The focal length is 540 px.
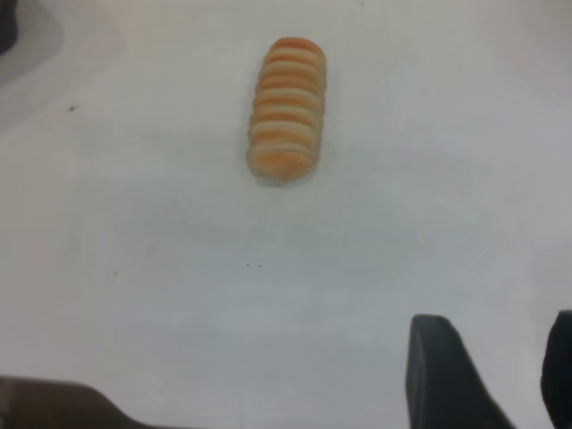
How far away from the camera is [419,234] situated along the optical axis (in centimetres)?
46.6

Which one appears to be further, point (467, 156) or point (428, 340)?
point (467, 156)

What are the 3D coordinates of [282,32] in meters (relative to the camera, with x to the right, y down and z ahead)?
(0.001, -0.190, 0.556)

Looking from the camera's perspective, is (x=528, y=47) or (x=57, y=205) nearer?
(x=57, y=205)

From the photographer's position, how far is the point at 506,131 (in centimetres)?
51.5

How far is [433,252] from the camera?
18.09 inches

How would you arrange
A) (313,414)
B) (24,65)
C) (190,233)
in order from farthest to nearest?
(24,65)
(190,233)
(313,414)

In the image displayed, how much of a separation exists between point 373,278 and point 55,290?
0.25 m

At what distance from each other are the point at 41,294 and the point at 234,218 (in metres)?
0.16

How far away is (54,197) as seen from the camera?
0.46 metres

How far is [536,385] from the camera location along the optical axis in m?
0.42

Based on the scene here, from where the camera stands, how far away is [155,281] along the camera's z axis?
436 millimetres

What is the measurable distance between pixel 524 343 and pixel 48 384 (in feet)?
1.19

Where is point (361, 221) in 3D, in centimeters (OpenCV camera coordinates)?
(6.9, 0.2, 46.9)

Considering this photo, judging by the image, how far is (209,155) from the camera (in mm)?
490

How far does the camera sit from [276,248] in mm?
454

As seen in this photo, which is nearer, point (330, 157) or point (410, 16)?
point (330, 157)

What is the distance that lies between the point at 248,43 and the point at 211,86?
65mm

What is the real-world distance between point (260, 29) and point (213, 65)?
0.07 metres

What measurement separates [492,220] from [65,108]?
39.6 cm

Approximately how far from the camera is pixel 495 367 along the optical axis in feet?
1.38

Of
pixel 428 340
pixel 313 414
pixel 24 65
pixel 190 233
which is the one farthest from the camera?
pixel 24 65

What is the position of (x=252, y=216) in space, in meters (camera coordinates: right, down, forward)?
(-0.025, -0.002, 0.466)
